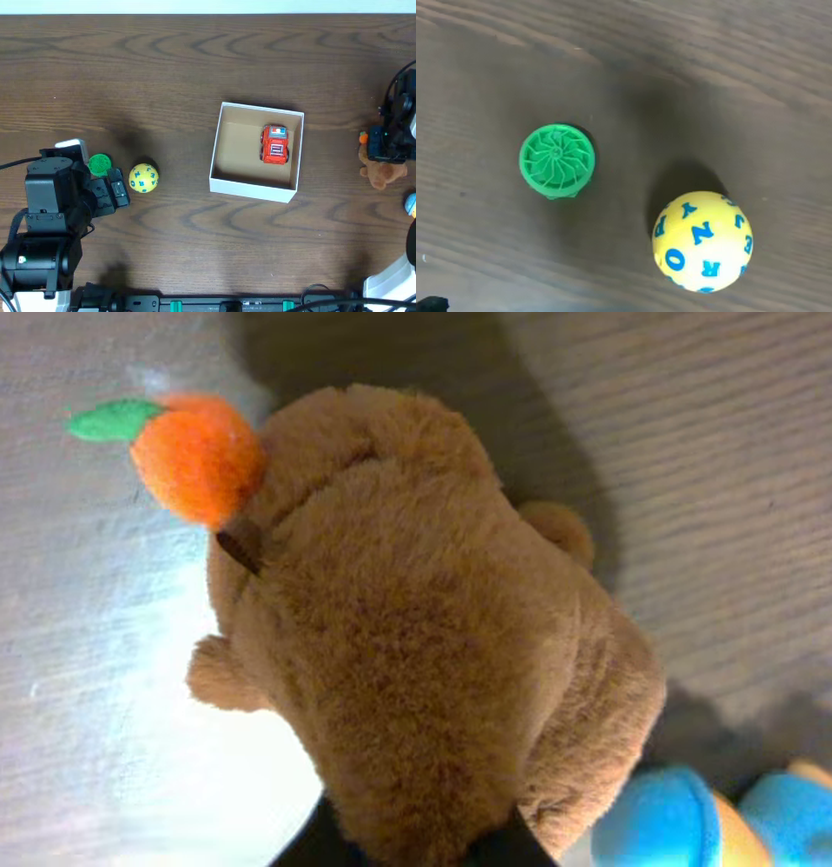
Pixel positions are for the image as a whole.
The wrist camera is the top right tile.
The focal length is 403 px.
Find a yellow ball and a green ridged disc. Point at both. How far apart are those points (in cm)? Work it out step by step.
Yellow ball: at (704, 242), depth ≈ 23.8 cm
Green ridged disc: at (557, 160), depth ≈ 27.6 cm
Offset across the image ≈ 10.7 cm
Depth offset = 27.6 - 23.8 = 3.8 cm
Total distance = sqrt(offset across the image^2 + depth offset^2) = sqrt(10.7^2 + 3.8^2) = 11.4 cm
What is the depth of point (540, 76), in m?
0.319
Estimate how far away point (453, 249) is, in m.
0.278
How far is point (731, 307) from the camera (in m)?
0.294
